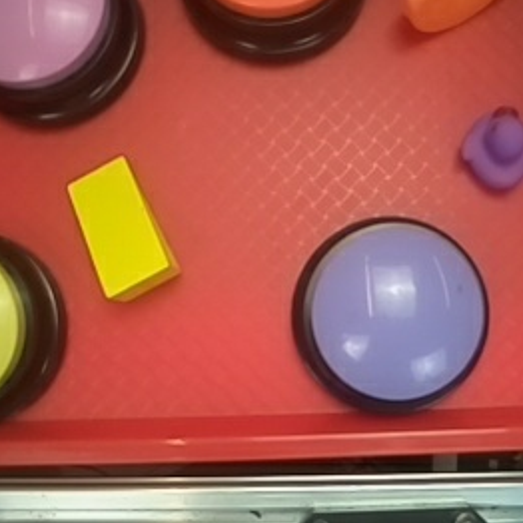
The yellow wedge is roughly 3.2 cm across.
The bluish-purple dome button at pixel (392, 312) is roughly 7.7 cm across.
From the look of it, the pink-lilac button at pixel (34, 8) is 26.6 cm from the camera.
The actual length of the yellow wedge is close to 5.9 cm.
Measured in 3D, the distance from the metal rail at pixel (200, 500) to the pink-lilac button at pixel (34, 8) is 22.0 cm.
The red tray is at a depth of 29.6 cm.
